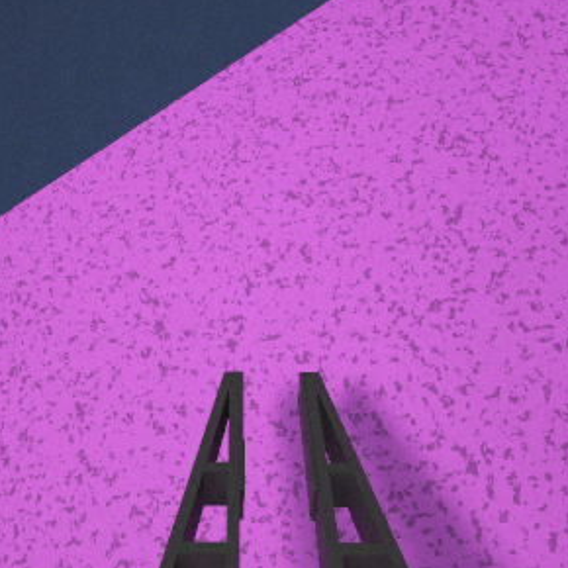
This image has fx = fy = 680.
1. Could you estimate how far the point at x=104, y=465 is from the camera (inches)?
7.7 in.
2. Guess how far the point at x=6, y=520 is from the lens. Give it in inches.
7.7 in.
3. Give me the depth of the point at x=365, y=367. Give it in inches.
7.4 in.
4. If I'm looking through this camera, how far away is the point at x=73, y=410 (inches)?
8.0 in.
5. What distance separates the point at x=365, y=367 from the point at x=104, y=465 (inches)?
3.1 in.
